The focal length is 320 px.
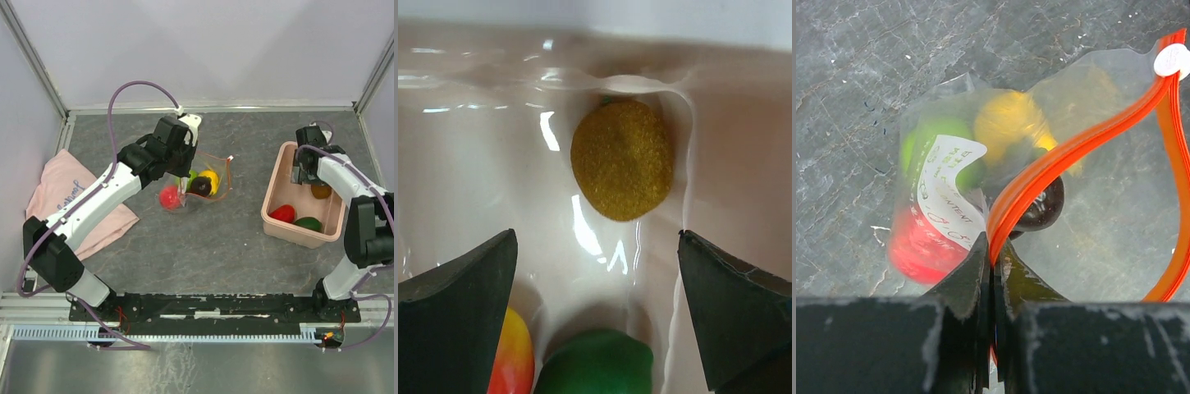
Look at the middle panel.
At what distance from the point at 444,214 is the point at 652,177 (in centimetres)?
13.0

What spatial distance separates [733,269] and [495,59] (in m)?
0.165

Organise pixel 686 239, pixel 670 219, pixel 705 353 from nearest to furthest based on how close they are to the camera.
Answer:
pixel 705 353 < pixel 686 239 < pixel 670 219

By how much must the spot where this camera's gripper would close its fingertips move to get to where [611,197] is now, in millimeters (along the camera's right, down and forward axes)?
(9, -17, 30)

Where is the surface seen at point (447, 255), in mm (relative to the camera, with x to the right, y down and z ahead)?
(-96, 38, 209)

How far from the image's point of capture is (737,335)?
84mm

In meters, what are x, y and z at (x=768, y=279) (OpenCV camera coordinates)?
(0.048, 0.023, 0.088)

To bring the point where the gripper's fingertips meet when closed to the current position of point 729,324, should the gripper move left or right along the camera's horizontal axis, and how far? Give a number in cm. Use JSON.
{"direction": "right", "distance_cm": 3.7}

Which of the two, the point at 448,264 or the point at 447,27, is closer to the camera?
the point at 448,264

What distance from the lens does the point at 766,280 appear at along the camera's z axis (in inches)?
3.41

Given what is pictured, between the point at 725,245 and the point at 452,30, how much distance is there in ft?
0.622

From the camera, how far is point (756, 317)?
0.244ft

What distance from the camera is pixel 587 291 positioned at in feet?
0.804

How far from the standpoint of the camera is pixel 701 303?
0.377ft

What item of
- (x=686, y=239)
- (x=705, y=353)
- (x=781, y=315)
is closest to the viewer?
(x=781, y=315)

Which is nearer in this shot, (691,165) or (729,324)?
(729,324)

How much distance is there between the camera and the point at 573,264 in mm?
235

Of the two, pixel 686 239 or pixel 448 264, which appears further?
pixel 686 239

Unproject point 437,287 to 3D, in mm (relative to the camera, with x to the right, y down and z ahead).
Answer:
(-40, 23, 82)

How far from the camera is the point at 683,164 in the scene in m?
0.189

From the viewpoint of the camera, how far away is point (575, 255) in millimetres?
233

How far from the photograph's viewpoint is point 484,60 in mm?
182

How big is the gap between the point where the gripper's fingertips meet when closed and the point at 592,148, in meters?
0.048

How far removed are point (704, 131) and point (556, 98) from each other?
90 mm

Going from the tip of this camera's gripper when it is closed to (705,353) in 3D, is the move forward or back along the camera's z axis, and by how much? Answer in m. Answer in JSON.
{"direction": "back", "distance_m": 0.039}

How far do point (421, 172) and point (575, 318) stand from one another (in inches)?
5.98
